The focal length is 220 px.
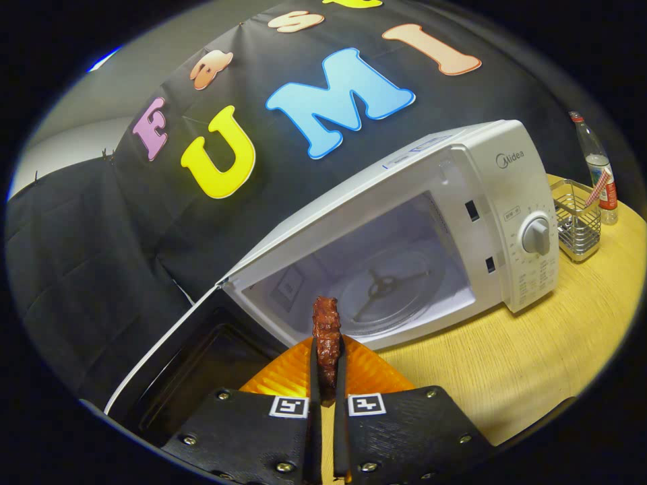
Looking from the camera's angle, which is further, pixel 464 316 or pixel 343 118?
pixel 343 118

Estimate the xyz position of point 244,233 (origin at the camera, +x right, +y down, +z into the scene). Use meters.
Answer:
(-0.261, -0.036, 0.696)

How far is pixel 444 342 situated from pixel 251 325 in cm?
25.1

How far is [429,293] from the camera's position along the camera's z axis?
273mm

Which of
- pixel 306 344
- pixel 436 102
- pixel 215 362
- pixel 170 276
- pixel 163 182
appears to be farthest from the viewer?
pixel 170 276

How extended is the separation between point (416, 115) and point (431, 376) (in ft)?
1.932

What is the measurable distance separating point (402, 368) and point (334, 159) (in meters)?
0.538

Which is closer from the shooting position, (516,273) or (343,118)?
(516,273)

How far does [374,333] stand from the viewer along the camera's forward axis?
0.873 ft

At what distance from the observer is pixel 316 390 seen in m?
0.074

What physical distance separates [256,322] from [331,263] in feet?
0.809

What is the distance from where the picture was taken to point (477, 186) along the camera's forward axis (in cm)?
14.3

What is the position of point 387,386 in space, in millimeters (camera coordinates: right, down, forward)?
(28, 73, 75)

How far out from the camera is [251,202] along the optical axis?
2.131ft

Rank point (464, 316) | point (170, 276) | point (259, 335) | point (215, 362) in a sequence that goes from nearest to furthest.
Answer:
point (215, 362)
point (464, 316)
point (259, 335)
point (170, 276)

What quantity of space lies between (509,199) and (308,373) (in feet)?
0.659

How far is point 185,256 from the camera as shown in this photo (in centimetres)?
78.1

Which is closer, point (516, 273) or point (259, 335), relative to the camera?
point (516, 273)

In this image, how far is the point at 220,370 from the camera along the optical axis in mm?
181

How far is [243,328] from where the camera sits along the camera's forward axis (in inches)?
9.55

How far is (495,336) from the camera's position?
0.181 m

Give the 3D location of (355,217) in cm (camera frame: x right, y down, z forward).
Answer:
(2.6, -2.4, 17.8)

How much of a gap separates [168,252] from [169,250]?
0.010 meters
